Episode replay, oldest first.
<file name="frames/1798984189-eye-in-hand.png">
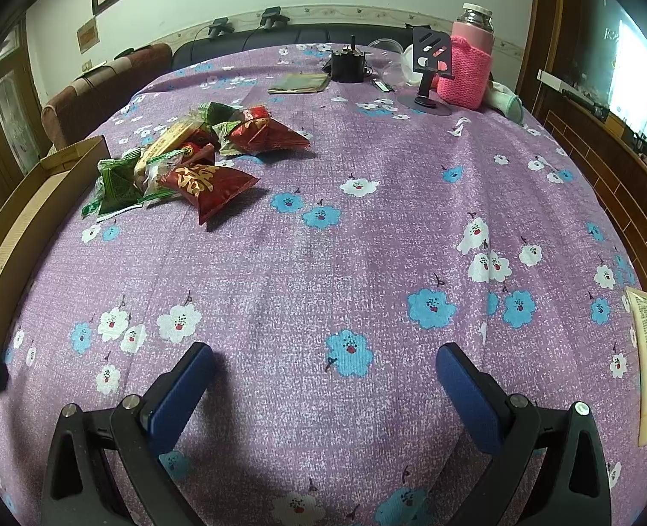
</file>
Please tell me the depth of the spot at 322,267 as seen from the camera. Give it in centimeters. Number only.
14.1

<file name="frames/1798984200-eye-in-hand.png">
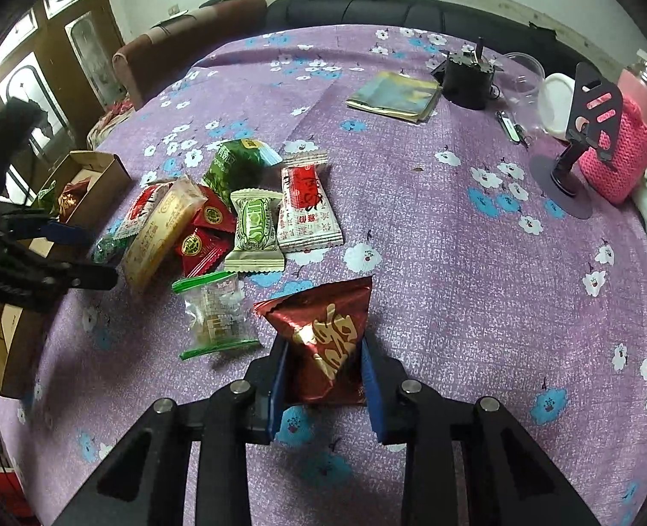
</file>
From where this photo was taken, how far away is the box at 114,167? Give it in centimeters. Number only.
19.5

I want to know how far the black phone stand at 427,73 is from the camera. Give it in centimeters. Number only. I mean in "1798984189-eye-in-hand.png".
27.1

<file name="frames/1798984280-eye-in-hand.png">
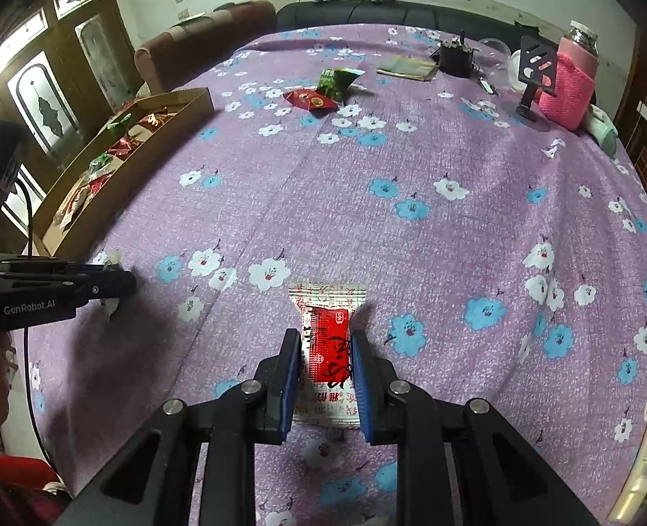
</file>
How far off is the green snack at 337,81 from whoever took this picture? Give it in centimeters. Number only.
24.6

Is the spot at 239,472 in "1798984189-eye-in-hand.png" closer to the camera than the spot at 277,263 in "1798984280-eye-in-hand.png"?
Yes.

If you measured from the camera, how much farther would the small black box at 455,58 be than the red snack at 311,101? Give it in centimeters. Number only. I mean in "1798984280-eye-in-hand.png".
4.3

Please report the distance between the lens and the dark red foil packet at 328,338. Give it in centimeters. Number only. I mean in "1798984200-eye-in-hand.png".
9.8

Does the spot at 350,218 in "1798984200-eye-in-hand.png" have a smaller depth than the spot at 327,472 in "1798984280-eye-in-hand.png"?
No.

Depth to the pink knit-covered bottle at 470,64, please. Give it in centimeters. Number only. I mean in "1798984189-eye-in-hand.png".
25.8

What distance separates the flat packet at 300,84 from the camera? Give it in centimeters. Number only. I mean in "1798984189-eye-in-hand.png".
34.2

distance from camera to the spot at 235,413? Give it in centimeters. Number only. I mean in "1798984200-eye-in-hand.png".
6.4

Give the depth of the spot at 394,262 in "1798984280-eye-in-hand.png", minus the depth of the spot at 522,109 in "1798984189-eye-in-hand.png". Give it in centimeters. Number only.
-12.5

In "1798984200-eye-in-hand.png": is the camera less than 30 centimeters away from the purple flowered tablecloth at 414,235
Yes.

